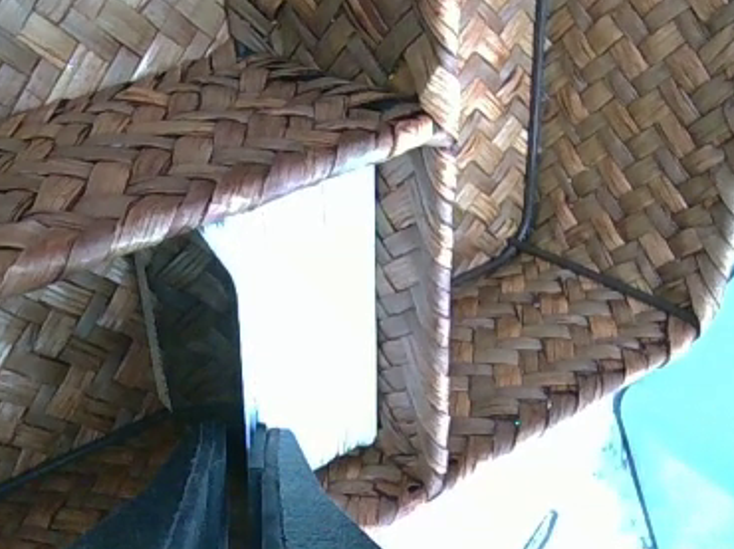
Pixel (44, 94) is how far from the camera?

17.2 centimetres or so.

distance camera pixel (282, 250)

Looks like 15.8 centimetres.

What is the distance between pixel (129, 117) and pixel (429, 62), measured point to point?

Looks like 6.2 centimetres.

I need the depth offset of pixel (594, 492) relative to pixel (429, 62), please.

Something like 27.8 centimetres.

